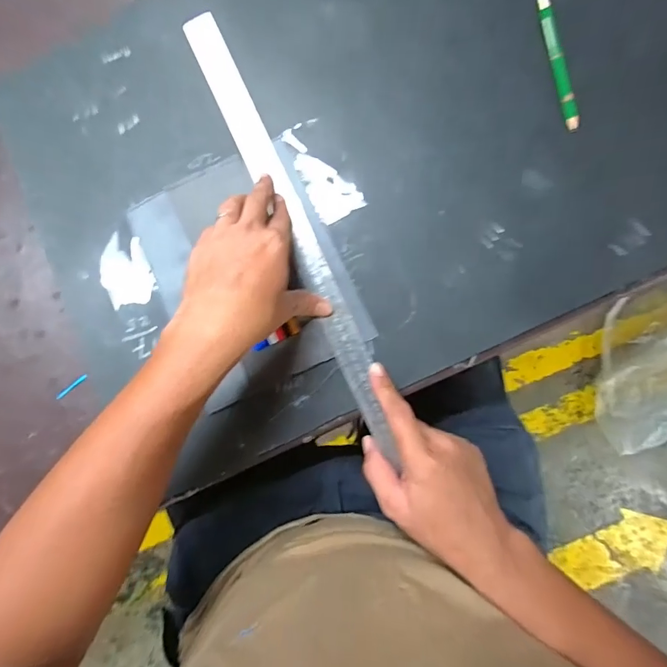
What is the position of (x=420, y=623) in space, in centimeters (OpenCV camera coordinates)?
(5.7, 19.3, 30.6)

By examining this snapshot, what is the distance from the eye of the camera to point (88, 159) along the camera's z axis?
407 mm

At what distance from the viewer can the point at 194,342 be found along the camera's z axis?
28.0 cm

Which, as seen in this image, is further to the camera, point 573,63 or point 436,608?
point 573,63

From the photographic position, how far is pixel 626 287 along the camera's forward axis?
0.386 meters

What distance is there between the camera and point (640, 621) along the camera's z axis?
3.718 ft

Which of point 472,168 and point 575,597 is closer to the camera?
point 575,597

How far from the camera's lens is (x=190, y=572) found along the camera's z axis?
1.588ft

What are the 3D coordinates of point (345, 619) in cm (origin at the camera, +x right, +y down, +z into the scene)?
(0.7, 18.6, 29.7)

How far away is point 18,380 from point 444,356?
42.1 centimetres

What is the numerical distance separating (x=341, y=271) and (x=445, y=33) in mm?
267

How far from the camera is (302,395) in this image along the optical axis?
0.400 metres

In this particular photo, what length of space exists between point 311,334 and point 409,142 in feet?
0.679

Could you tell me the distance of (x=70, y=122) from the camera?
40.7 centimetres

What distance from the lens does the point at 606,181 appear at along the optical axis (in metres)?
0.380

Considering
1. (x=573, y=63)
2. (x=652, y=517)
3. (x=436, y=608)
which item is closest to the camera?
(x=436, y=608)

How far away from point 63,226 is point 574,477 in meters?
1.244

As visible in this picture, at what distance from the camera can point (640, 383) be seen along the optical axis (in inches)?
43.08

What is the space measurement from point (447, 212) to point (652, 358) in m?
0.994

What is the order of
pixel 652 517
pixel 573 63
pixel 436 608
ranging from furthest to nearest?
pixel 652 517 → pixel 573 63 → pixel 436 608

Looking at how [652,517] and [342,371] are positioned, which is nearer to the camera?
[342,371]

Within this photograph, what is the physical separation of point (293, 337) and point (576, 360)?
101.9 cm

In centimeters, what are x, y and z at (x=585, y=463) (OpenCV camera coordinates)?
(63.4, 32.0, 113.1)
